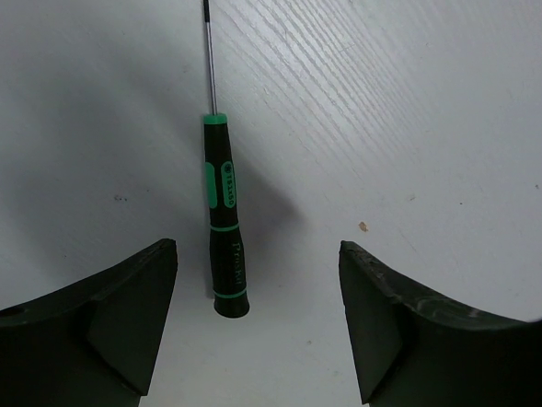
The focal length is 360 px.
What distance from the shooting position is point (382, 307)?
90 millimetres

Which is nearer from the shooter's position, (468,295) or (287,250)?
(287,250)

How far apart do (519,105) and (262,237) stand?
0.14 m

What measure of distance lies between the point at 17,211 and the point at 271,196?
115mm

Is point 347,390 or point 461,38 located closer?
point 461,38

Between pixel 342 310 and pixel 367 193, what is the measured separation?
7.3 centimetres

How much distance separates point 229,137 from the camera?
0.528 ft

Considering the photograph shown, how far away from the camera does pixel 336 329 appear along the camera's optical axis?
0.21m

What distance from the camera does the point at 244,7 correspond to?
0.14 m

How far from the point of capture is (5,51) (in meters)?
0.14

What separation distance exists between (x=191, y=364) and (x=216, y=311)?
0.130ft

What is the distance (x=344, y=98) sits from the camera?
0.16 meters

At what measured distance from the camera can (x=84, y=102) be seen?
146 mm

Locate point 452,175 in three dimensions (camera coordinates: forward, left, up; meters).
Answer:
(0.187, -0.094, 0.015)

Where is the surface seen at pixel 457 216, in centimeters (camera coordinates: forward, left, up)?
(19.8, -10.3, -0.7)

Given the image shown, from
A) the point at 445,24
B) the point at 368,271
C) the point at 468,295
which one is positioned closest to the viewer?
the point at 368,271

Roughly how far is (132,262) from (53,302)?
33 millimetres

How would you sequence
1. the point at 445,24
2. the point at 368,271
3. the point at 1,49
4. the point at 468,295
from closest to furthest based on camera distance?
the point at 368,271 → the point at 1,49 → the point at 445,24 → the point at 468,295

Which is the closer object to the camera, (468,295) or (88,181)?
(88,181)

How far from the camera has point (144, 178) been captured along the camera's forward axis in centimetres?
16.2

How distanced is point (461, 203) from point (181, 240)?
14.9cm

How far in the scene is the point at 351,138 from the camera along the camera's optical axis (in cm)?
17.1

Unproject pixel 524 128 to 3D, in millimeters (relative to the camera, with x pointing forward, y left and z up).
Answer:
(184, -130, 38)
